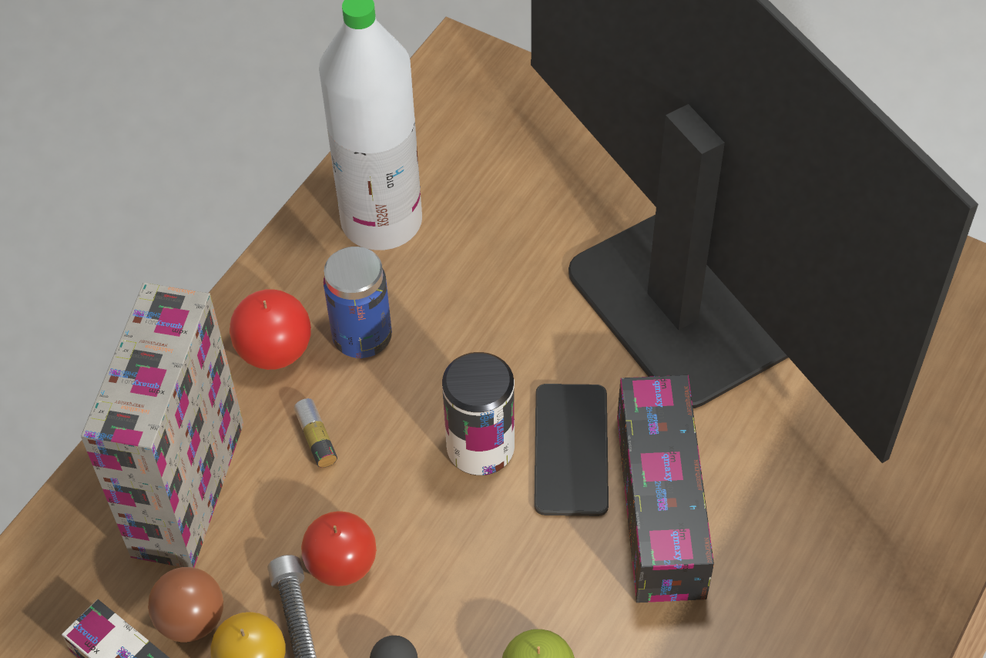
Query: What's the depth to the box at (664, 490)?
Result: 1.51 meters
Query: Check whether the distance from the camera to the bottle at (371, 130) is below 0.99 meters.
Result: no
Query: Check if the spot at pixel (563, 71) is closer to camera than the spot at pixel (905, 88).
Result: yes
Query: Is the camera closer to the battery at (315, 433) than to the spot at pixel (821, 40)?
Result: yes
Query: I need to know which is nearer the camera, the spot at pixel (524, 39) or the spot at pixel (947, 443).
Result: the spot at pixel (947, 443)
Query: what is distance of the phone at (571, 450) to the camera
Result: 1.61 meters
